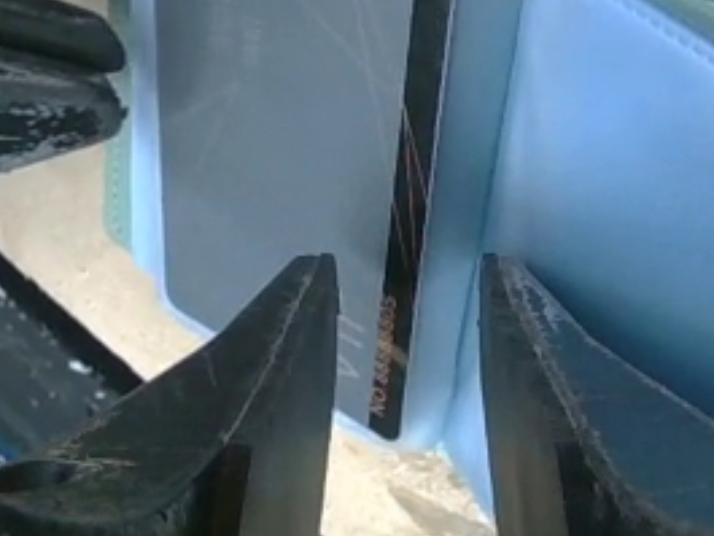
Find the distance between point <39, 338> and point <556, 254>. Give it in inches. 6.8 inches
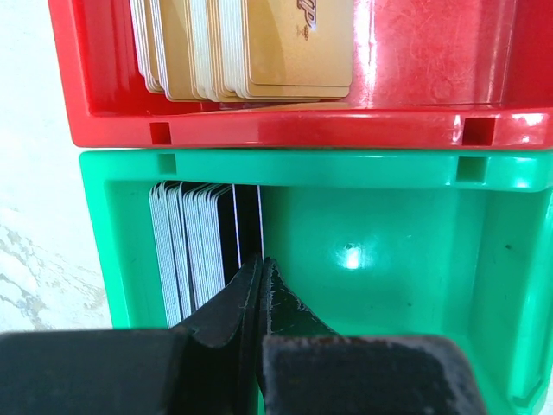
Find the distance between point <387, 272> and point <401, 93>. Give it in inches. 3.6 inches
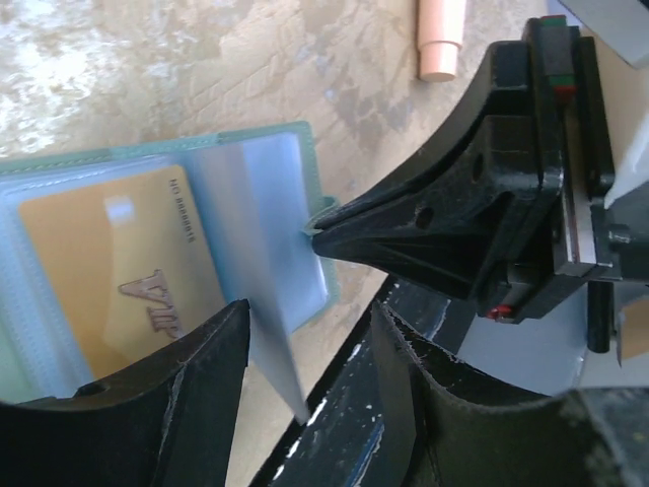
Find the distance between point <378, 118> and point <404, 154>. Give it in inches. 1.5 inches
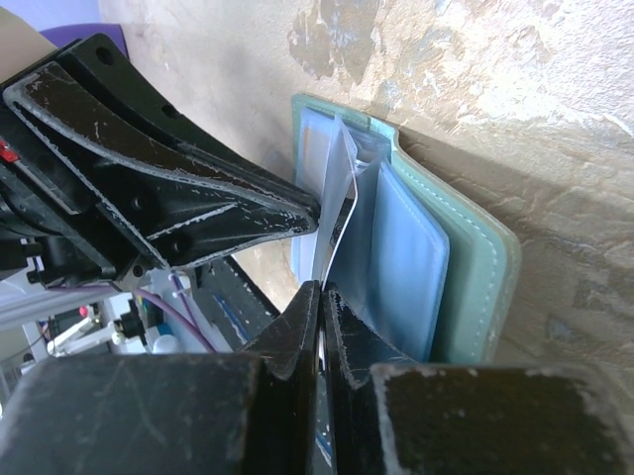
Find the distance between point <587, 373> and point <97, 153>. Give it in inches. 6.4 inches
